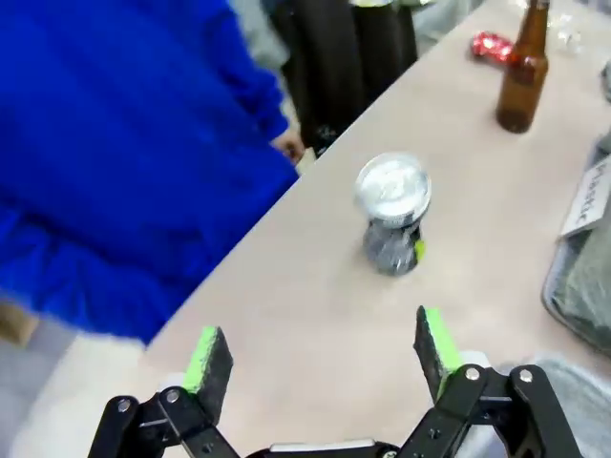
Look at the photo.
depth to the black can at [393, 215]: 23cm
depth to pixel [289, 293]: 36cm
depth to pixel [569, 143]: 35cm
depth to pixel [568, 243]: 29cm
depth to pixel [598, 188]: 27cm
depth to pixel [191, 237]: 39cm
